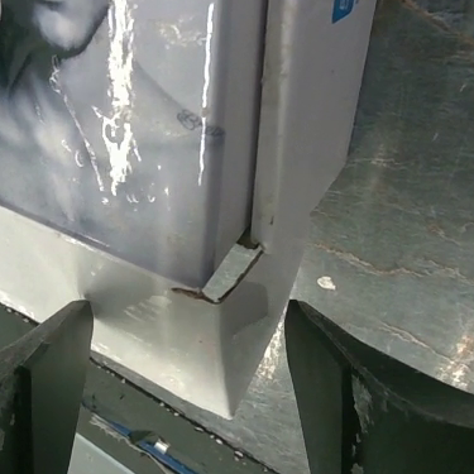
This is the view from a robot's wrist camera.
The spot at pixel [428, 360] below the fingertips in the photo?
Yes.
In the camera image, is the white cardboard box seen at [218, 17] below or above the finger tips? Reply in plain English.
In the camera image, the white cardboard box seen at [218, 17] is above the finger tips.
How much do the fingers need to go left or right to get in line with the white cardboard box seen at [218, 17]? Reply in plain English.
The arm's lateral step to align the jaws with the white cardboard box seen at [218, 17] is 0.6 centimetres to the right.
